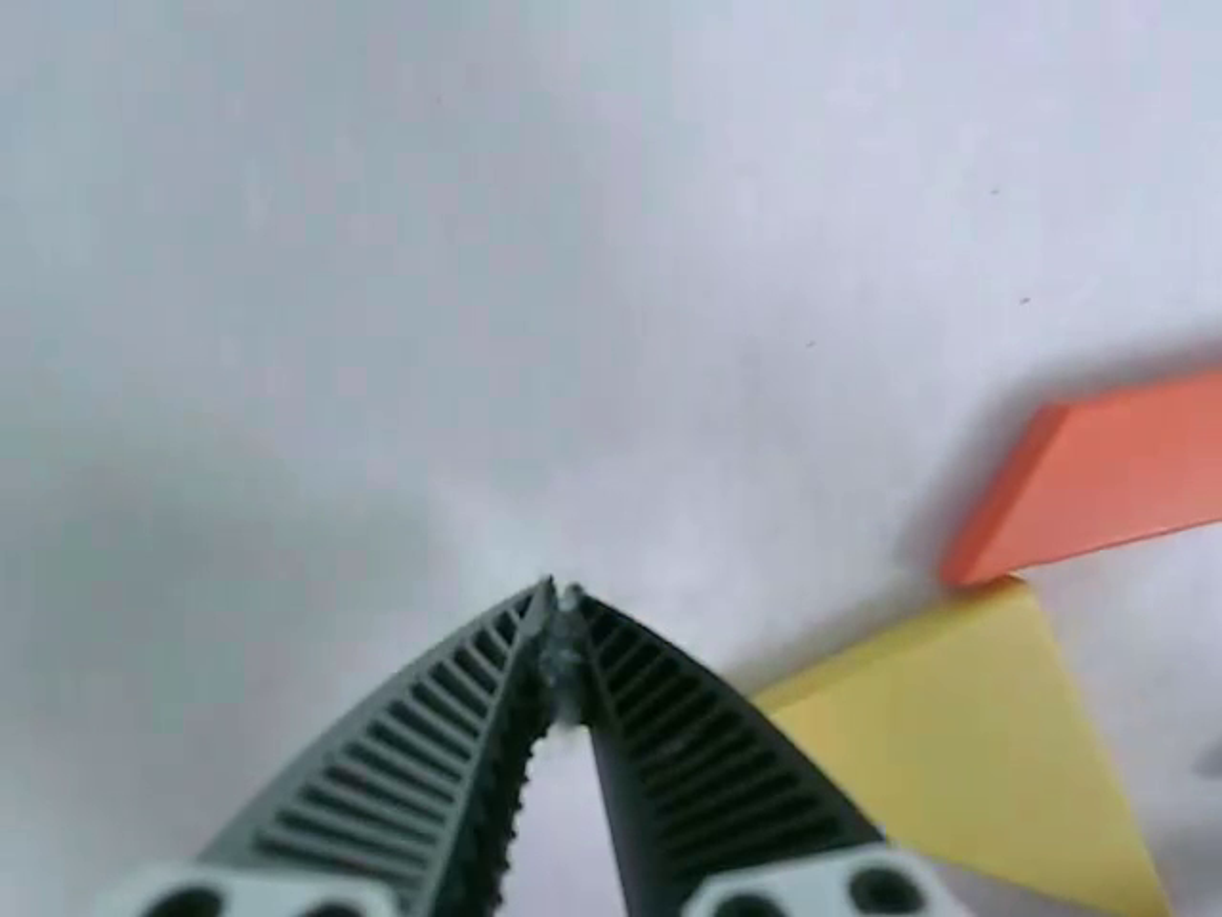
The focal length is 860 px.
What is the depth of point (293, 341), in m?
0.141
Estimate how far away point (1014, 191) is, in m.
0.146
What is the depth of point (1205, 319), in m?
0.149
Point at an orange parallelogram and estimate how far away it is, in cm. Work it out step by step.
Position in the image: (1110, 476)
Opposite edges: (1061, 397), (1101, 549)
Apparent size = sqrt((1101 - 1061)^2 + (549 - 397)^2) = 157 px
True size ≈ 2.5 cm
Distance = focal length * true size / apparent size = 860 * 2.5 / 157 = 13.7 cm
